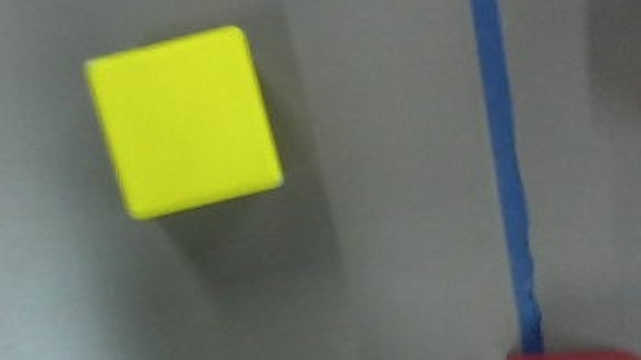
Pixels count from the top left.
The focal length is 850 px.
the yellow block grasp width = 0.049 meters
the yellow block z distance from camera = 0.260 meters
